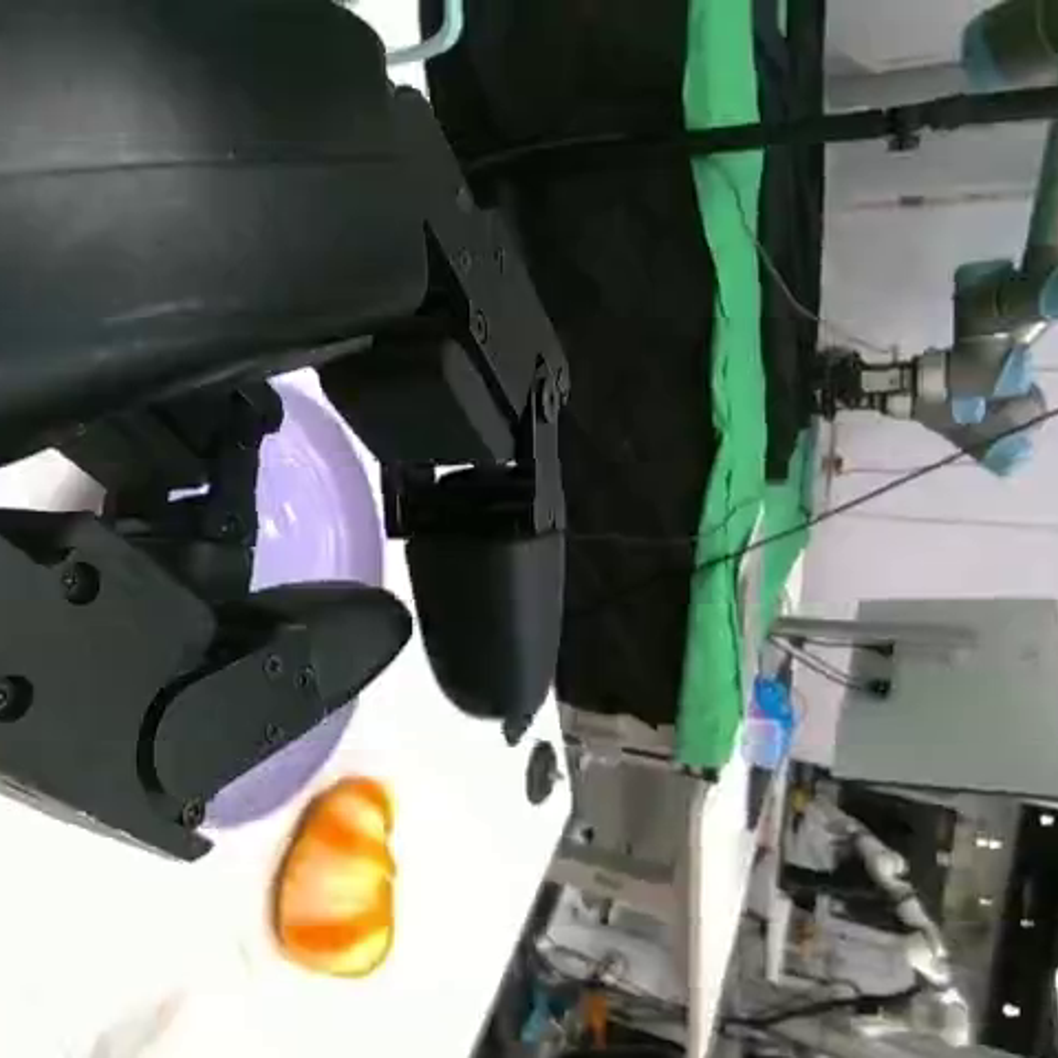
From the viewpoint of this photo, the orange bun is 425 millimetres away.
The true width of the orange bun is 61 millimetres.
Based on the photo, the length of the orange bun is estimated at 95 millimetres.
